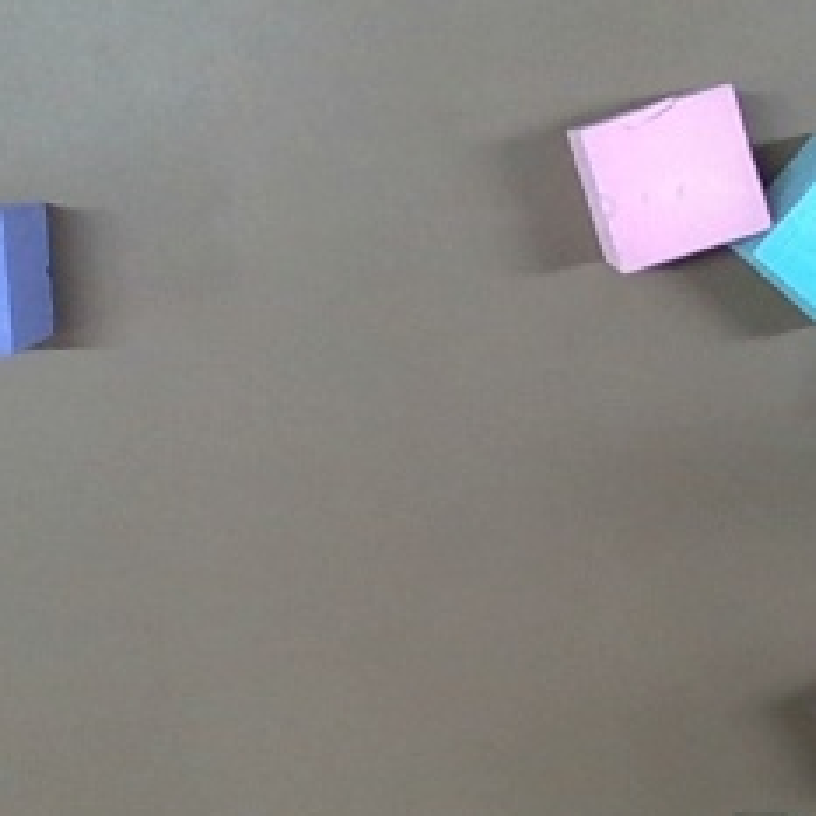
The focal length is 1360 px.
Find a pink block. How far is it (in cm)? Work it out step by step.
Pixel: (667, 169)
Opposite edges: (591, 203), (752, 155)
Span in the image = sqrt((752 - 591)^2 + (203 - 155)^2) = 168 px
Physical span: about 6.6 cm
Distance from the camera = focal length * physical span / span in the image = 1360 * 6.6 / 168 = 53.4 cm
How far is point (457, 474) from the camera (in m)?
0.623
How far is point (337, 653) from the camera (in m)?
0.642
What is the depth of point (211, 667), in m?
0.645
